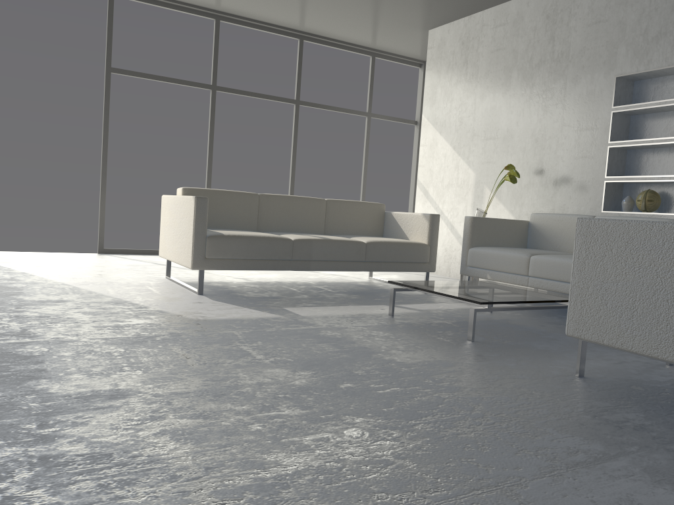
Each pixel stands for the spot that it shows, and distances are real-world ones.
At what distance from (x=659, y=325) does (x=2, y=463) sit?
184 cm

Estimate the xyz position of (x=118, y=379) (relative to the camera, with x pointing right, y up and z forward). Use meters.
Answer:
(-0.66, -0.39, 1.78)

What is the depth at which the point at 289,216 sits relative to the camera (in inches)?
174

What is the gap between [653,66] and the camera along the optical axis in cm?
397

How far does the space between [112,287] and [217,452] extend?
2.56 m

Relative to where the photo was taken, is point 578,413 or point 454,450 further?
point 578,413

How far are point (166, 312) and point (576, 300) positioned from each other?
74.0 inches

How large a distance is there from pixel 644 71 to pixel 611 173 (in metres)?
0.72

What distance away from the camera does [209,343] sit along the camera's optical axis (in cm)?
231

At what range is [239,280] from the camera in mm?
4330

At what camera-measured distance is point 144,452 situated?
1.28 meters

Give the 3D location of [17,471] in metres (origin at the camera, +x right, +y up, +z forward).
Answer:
(-0.63, -0.43, 1.15)

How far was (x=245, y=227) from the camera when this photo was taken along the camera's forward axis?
167 inches

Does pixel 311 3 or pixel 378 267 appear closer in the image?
pixel 378 267

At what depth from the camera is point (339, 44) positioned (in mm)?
6685

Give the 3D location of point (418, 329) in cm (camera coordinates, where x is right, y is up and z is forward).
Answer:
(41, -38, 291)

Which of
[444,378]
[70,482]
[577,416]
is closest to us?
[70,482]

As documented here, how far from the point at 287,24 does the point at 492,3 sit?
2163mm

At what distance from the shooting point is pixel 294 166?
6.54 m

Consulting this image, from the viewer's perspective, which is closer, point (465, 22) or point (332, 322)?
point (332, 322)

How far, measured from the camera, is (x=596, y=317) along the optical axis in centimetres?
204

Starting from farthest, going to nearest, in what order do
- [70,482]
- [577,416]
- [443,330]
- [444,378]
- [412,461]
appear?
[443,330]
[444,378]
[577,416]
[412,461]
[70,482]

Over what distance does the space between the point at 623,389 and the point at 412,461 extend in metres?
1.11
